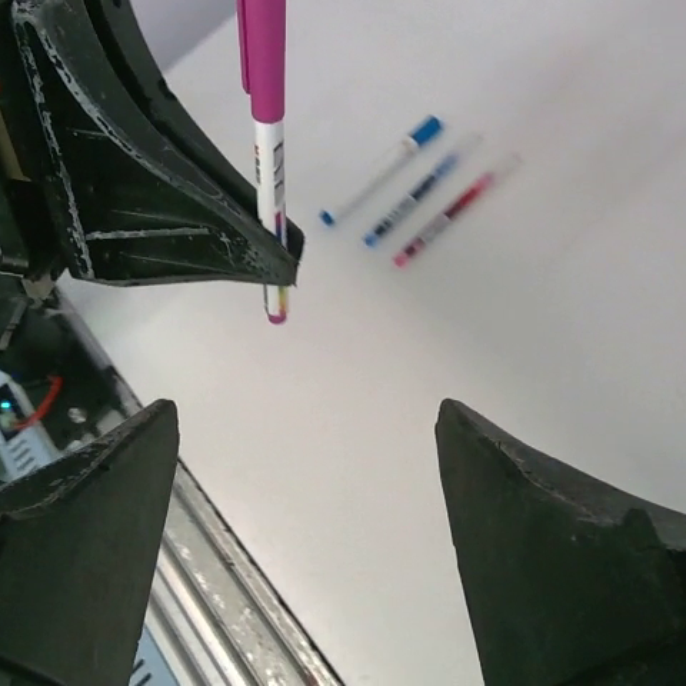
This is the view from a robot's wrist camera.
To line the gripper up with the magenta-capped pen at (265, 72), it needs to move 1.2 centimetres to the left.
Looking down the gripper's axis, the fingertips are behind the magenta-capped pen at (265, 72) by 8.7 centimetres.
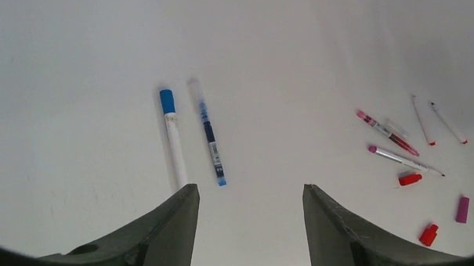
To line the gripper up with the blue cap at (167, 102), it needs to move 10.5 centimetres to the left.
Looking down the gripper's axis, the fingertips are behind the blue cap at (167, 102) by 21.6 centimetres.
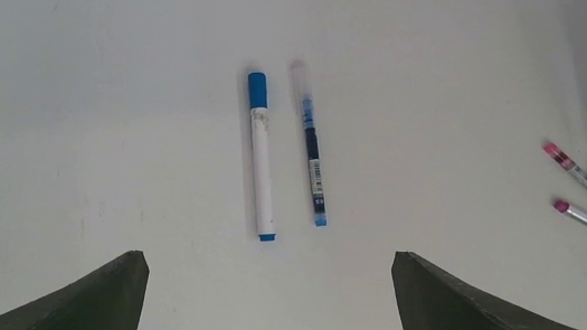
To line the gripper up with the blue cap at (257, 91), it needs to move 0.9 centimetres to the left.
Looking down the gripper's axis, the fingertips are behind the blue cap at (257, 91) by 23.3 centimetres.
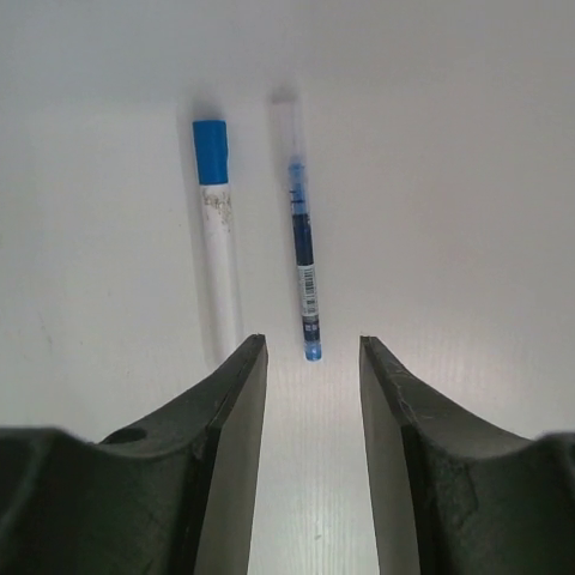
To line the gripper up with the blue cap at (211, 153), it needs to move 4.9 centimetres to the left.
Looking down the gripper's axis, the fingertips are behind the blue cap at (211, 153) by 11.9 centimetres.
